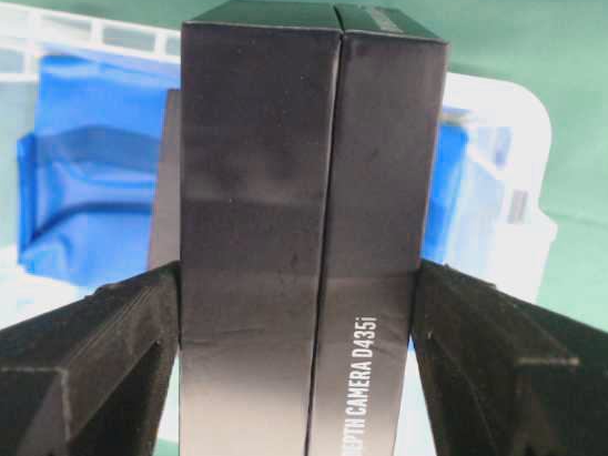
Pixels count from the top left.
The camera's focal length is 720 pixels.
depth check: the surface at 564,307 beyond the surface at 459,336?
Yes.
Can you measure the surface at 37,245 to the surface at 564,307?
Approx. 359mm.
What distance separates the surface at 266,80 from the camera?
Approx. 127mm.
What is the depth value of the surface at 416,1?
Approx. 459mm.
